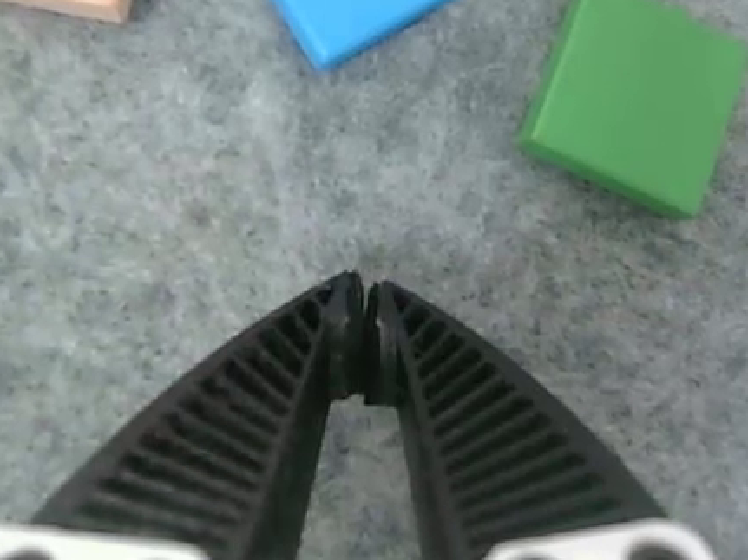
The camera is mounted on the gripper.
**Does the green square have a width below 1 centimeter?
A: Yes
B: No**
B

**Which way does the green square need to move, left or right, to be horizontally centred in the photo?
A: left
B: right**
A

